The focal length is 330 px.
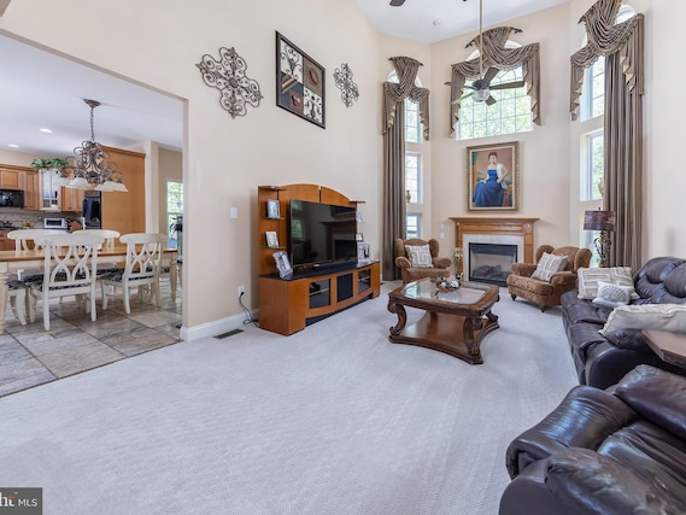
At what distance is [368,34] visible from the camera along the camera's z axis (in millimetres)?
6254

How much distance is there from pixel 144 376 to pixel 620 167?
5.97 metres

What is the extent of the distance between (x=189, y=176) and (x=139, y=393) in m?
1.93

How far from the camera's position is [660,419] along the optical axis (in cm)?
117

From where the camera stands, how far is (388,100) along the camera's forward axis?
662 cm

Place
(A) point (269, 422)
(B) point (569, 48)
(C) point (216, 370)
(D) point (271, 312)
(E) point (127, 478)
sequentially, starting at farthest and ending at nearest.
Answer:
(B) point (569, 48) > (D) point (271, 312) > (C) point (216, 370) > (A) point (269, 422) > (E) point (127, 478)

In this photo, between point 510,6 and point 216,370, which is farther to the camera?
point 510,6

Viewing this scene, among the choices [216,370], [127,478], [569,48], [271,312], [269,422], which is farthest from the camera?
[569,48]

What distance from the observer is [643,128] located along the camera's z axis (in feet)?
13.8

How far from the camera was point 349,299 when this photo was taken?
14.7ft

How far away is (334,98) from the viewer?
5.33m

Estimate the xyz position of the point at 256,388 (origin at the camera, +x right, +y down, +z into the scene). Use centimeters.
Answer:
(-60, 92, 229)

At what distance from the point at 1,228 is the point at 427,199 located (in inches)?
338

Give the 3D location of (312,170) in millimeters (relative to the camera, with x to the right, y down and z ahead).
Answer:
(-444, -1274, 4847)

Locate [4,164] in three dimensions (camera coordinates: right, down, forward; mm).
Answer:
(-6825, -1866, 6670)

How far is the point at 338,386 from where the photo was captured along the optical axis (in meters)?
2.34

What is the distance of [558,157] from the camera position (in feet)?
18.9

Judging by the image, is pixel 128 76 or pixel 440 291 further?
pixel 440 291

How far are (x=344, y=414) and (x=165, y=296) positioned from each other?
14.2ft

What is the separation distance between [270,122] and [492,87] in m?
2.99

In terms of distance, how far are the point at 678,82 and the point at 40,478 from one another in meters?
5.91

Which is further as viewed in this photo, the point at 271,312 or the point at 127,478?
the point at 271,312

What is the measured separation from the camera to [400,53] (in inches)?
265
